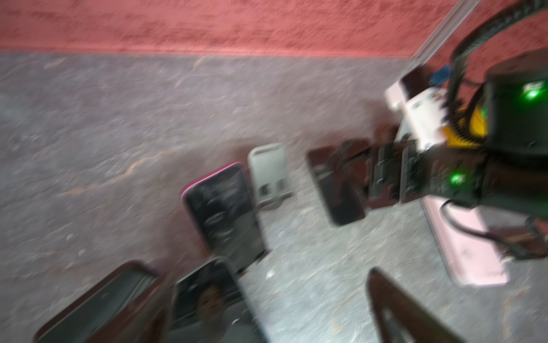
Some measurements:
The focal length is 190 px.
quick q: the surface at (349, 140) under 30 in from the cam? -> Yes.
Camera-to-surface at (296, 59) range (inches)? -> 20.6 in.
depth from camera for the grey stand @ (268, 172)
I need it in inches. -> 11.2 in.
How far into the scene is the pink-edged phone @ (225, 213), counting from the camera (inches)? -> 8.7 in.
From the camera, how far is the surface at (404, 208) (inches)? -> 15.1 in.
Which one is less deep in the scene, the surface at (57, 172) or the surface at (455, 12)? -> The surface at (57, 172).
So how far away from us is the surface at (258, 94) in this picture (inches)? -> 17.6 in.
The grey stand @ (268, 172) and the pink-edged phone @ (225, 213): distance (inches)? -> 3.5 in.
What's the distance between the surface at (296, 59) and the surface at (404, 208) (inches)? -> 16.8 in.
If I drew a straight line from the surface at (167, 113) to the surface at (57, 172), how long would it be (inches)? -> 7.4 in.
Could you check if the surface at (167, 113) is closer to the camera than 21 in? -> Yes.
